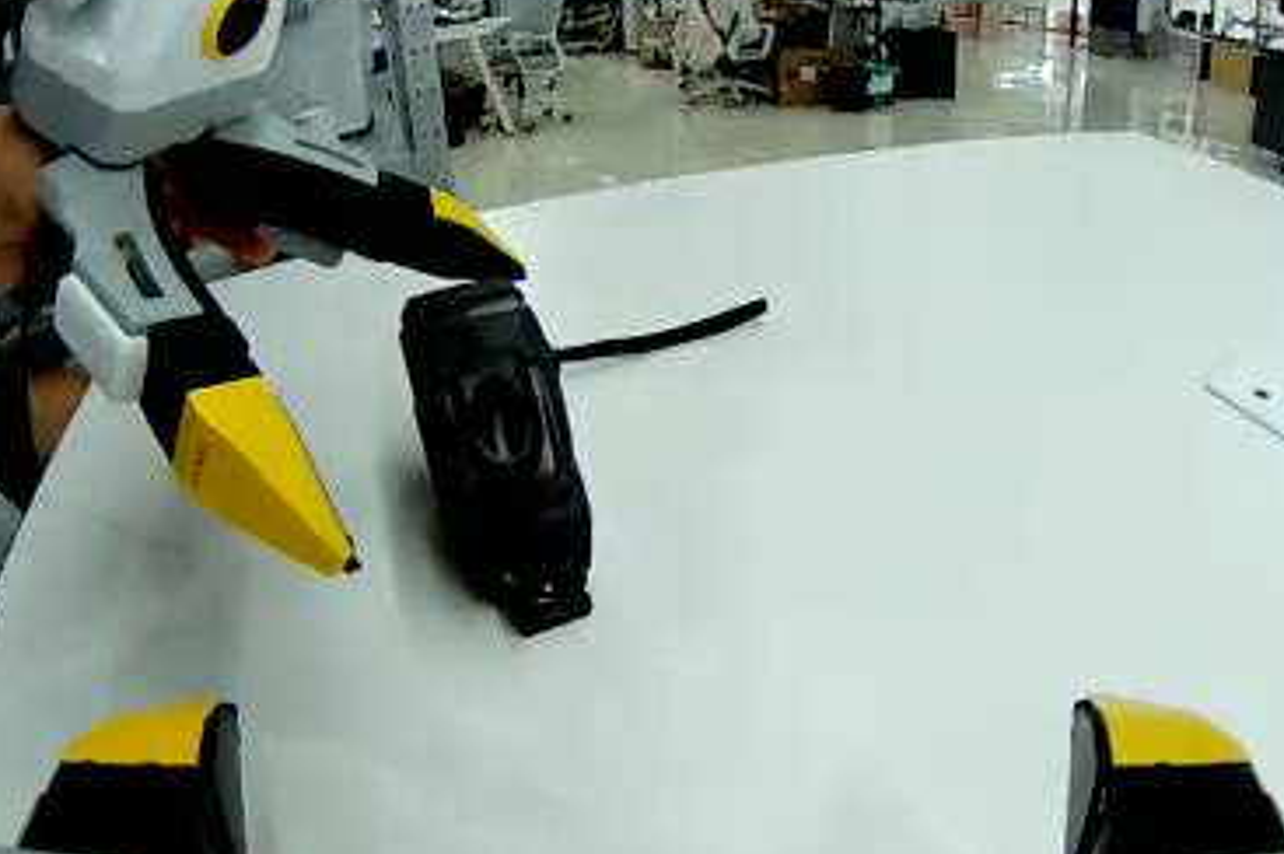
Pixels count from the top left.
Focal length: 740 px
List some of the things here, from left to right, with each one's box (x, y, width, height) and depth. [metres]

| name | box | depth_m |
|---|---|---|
| black handheld device | [402, 280, 189, 357] | 0.206 |
| cardboard box | [773, 49, 60, 59] | 4.474 |

